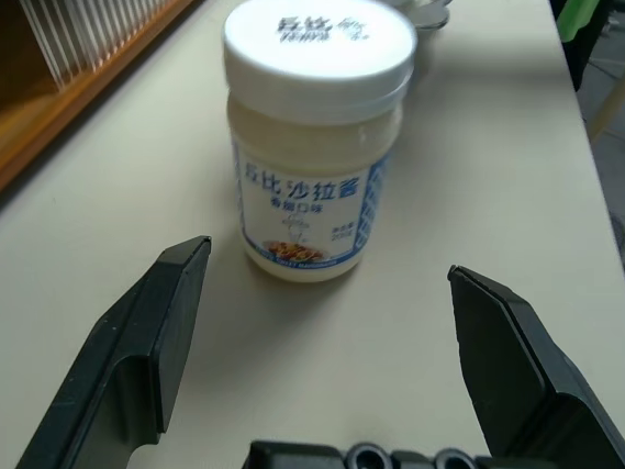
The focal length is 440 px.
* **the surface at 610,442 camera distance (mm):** 64
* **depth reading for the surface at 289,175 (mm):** 142
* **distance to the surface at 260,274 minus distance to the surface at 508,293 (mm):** 102
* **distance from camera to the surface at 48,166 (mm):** 231
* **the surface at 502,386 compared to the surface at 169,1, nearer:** surface at 502,386
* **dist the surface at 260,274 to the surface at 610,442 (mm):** 145
